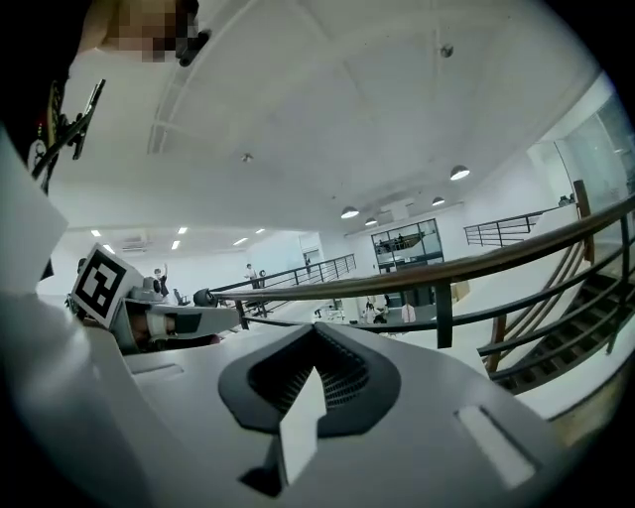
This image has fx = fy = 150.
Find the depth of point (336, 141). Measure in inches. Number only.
108.5
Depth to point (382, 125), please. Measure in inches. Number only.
95.2
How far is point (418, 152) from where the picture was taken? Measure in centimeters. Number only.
307.2
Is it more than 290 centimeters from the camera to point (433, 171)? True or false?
True
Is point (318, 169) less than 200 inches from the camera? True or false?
True
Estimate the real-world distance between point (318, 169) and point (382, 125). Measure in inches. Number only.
68.9
